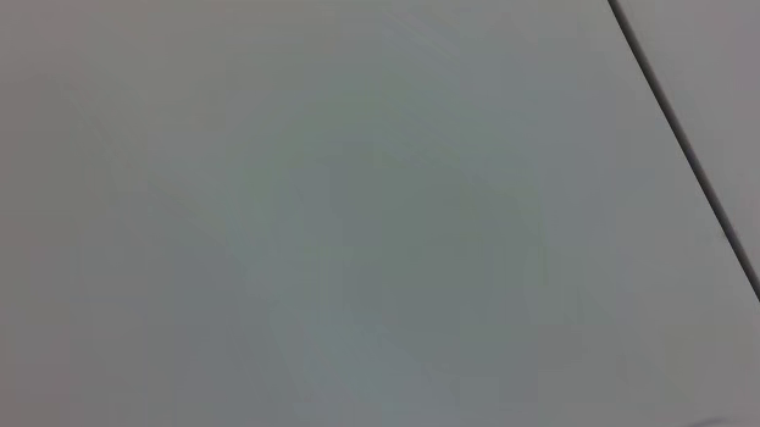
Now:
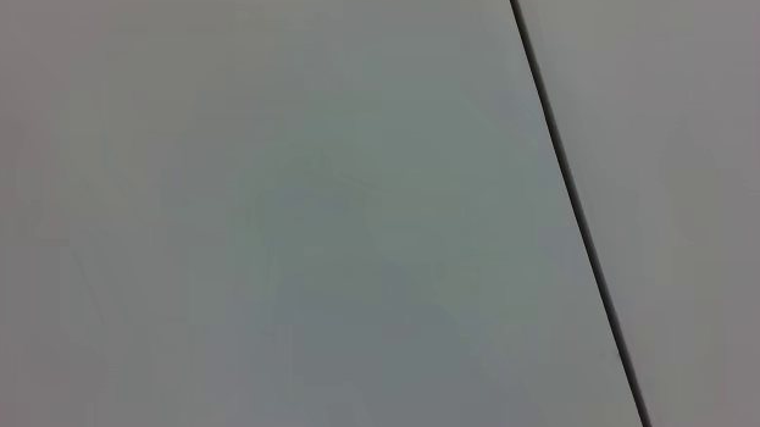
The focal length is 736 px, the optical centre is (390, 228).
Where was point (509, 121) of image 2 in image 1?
[578, 23]
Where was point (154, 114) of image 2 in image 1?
[226, 75]
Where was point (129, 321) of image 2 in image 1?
[236, 279]
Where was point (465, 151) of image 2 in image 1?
[539, 61]
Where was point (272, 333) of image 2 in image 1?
[376, 270]
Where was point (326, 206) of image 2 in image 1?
[408, 138]
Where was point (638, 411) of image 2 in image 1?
[754, 291]
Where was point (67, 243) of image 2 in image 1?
[164, 213]
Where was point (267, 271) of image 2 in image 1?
[361, 210]
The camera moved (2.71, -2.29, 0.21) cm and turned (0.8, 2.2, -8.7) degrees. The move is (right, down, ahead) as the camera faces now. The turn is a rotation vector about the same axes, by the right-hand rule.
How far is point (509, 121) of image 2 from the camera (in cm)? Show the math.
In image 1: (578, 23)
Lens distortion: small
Without the rotation = (578, 23) rotated by (-0.8, -2.2, 8.7) degrees = (575, 64)
Parallax in x = 575 - 509 = 66 px
Pixels from centre = 575 - 390 = 185 px
Depth = (focal length * move right - pixels from centre * move ahead) / parallax = (736 * 2.71 - 185 * 0.21) / 66 = (1994.56 - 38.85) / 66 = 1955.71 / 66 = 29.6 cm
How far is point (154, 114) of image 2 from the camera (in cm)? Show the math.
In image 1: (226, 75)
Lens distortion: small
Without the rotation = (226, 75) rotated by (-0.8, -2.2, 8.7) degrees = (221, 59)
Parallax in x = 221 - 154 = 67 px
Pixels from centre = 221 - 390 = -169 px
Depth = (focal length * move right - pixels from centre * move ahead) / parallax = (736 * 2.71 - (-169) * 0.21) / 67 = (1994.56 - (-35.49)) / 67 = 2030.05 / 67 = 30.3 cm
